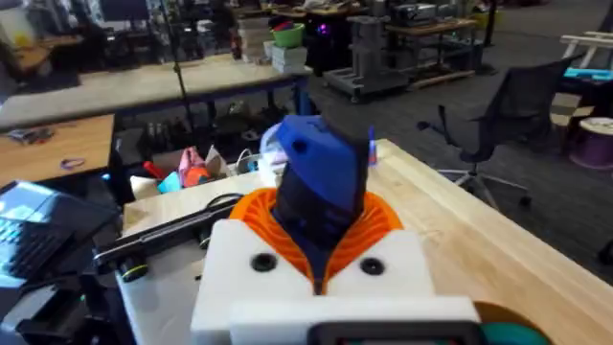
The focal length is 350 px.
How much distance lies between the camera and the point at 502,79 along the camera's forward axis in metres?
1.486

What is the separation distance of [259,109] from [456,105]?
2000 mm

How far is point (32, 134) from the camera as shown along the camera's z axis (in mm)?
1586

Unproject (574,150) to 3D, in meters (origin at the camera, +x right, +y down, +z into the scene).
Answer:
(1.970, -0.124, 2.618)

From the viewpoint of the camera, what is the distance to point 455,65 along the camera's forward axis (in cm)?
465.6

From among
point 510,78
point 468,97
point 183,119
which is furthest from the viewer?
point 468,97

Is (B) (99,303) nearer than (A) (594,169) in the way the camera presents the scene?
Yes

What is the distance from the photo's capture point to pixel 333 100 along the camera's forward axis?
3.923 meters

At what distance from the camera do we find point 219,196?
862 mm

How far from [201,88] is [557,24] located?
5.283 metres

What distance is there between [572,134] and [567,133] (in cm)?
3.4

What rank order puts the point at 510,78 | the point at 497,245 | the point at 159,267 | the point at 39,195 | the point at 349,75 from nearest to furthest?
1. the point at 159,267
2. the point at 497,245
3. the point at 39,195
4. the point at 510,78
5. the point at 349,75

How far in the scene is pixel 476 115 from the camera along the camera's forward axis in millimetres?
1704

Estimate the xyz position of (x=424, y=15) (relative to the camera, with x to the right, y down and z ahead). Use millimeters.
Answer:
(1349, -1798, 4147)

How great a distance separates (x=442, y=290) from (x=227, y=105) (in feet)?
9.549

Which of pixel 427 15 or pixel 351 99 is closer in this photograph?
pixel 351 99

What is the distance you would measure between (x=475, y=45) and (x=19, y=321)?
5098mm

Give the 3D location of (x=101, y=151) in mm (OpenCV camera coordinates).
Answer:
(-835, -62, 1395)

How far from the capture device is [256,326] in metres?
0.089

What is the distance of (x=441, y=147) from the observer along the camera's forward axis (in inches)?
111.27

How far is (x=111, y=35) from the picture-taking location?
9.457ft

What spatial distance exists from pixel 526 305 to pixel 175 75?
2353 mm

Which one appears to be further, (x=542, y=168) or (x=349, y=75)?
(x=349, y=75)
